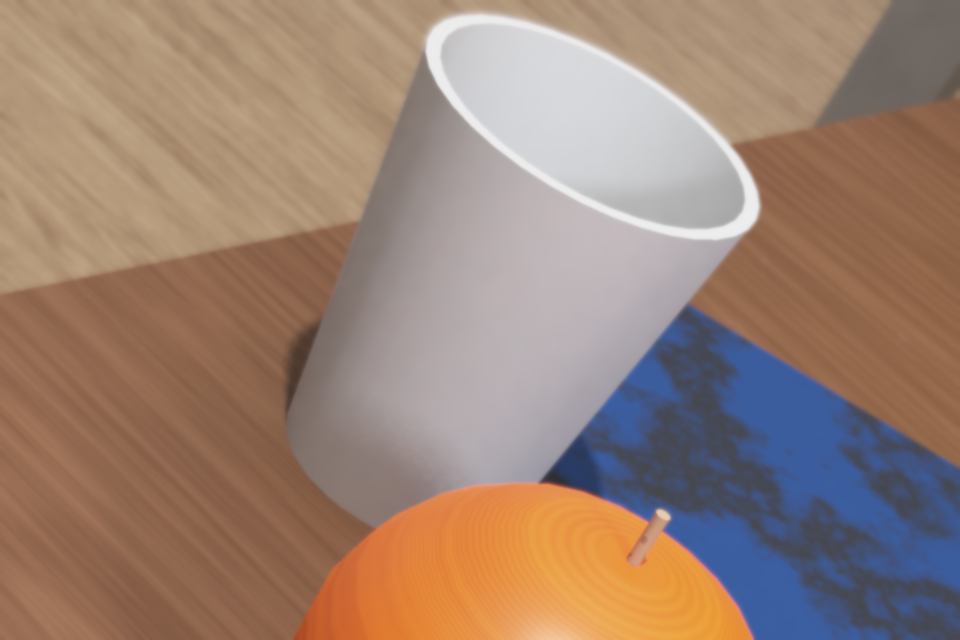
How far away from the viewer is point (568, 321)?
1.617 ft

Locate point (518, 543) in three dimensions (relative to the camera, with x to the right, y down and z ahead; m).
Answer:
(0.006, 0.035, 0.406)

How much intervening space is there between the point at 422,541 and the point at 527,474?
0.116 meters

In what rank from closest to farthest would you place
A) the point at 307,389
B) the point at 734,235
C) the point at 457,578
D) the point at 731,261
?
1. the point at 457,578
2. the point at 734,235
3. the point at 307,389
4. the point at 731,261

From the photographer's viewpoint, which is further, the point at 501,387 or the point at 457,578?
the point at 501,387

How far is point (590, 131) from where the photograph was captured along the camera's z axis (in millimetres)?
543

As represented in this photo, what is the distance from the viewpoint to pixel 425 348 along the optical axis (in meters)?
0.502

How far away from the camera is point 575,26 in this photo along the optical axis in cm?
331.3

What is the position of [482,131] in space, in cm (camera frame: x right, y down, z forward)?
(0.0, -3.5, 48.1)

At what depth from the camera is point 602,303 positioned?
49.1 cm

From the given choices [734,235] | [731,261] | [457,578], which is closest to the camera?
[457,578]

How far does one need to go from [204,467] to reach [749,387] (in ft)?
0.611

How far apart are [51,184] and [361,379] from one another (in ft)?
6.287

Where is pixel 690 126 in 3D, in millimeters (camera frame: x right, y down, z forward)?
(44, -40, 535)

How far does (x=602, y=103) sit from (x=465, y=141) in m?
0.066

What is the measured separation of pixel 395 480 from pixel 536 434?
0.030 m

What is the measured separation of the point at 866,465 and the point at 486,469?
16.4 centimetres

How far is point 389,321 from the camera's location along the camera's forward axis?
19.91 inches

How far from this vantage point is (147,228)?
2.406 metres

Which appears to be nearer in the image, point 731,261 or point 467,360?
point 467,360

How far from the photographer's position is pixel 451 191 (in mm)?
487

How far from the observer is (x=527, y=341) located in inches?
19.51
